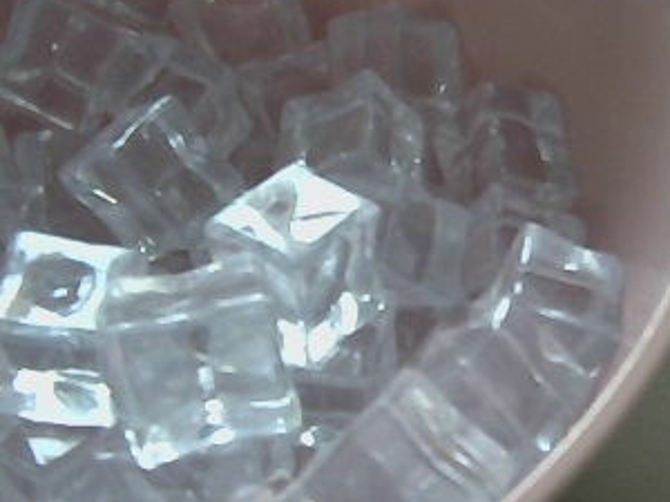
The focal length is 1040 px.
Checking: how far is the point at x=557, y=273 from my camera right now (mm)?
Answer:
162 mm.
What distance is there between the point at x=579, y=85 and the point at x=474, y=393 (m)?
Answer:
0.075 m.
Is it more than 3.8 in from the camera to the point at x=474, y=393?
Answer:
Yes.
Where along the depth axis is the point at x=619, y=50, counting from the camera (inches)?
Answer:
7.1 in.
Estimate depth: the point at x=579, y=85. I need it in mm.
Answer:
195 mm.
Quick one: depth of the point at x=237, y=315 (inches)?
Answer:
6.6 in.
